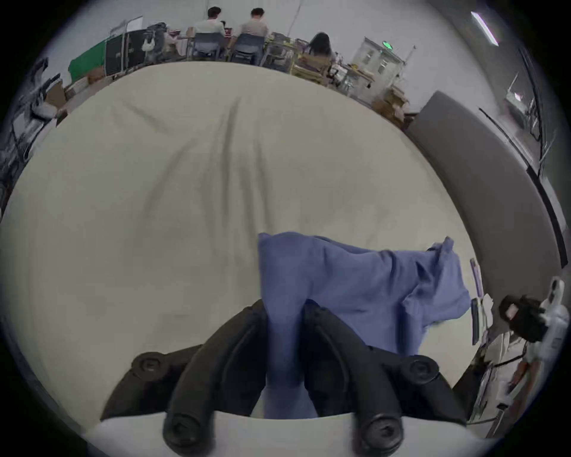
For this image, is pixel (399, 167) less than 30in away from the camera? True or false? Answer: True.
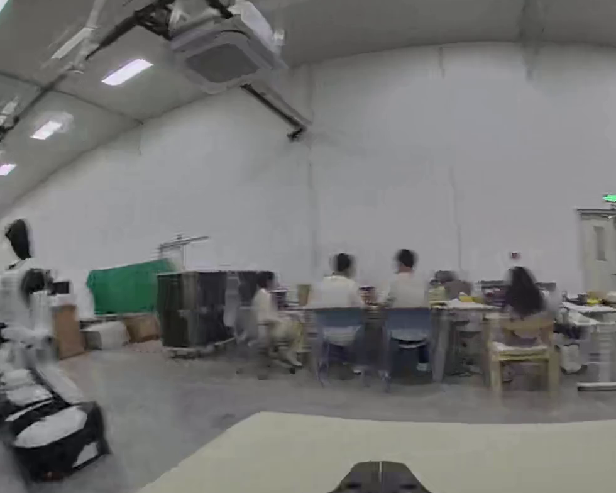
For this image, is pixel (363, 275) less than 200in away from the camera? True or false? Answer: False.
